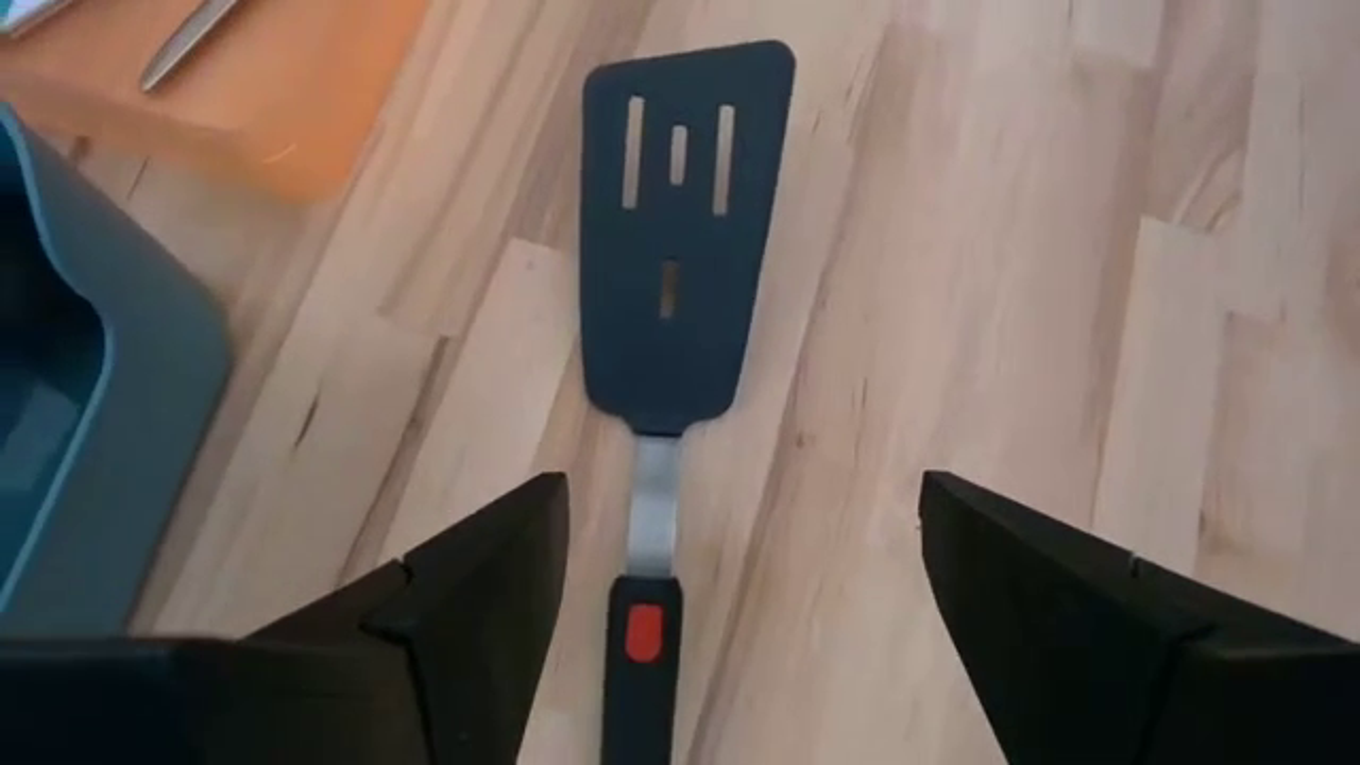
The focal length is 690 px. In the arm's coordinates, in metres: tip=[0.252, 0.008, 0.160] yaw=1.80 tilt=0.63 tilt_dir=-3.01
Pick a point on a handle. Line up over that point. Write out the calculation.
Handle: pixel (644, 598)
Where the gripper would land: (684, 555)
Error right in the image ≈ -0.016 m
Error up in the image ≈ -0.016 m
Image right, in the arm's axes = (cos(yaw), sin(yaw)) = (cos(1.80), sin(1.80)) = (-0.227, 0.974)
Image up, in the arm's axes = (-sin(yaw), cos(yaw)) = (-0.974, -0.227)
Move = error right * image right + error up * image up = -0.016 * (-0.227, 0.974) + (-0.016) * (-0.974, -0.227) = (0.019, -0.012) m
New position = tip + move = (0.252, 0.008) + (0.019, -0.012) = (0.271, -0.004) m
Distance to move = sqrt(0.019^2 + (-0.012)^2) = 0.022 m
Lined up to begin with (within 0.02 m)? 0.022 >= 0.02, so no
